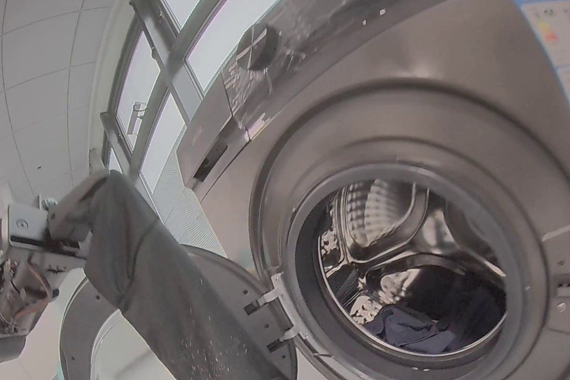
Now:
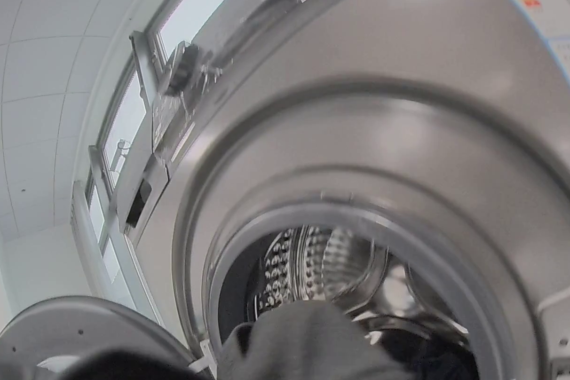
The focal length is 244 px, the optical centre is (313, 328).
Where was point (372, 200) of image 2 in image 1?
[426, 162]
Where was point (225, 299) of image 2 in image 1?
[301, 237]
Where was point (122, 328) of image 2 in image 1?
[205, 271]
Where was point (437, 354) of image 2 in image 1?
[470, 289]
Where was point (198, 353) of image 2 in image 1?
[269, 286]
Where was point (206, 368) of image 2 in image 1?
[276, 299]
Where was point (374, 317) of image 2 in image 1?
[413, 255]
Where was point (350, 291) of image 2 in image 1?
[390, 233]
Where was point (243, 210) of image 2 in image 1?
[324, 166]
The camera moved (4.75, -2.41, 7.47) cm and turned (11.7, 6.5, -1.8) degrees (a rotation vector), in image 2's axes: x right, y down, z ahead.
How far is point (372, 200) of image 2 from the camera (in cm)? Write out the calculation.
Match in image 1: (426, 162)
Lens distortion: too large to triangulate
Depth ≈ 13.2 cm
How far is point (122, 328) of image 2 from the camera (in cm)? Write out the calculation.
Match in image 1: (205, 271)
Lens distortion: too large to triangulate
Depth ≈ 27.4 cm
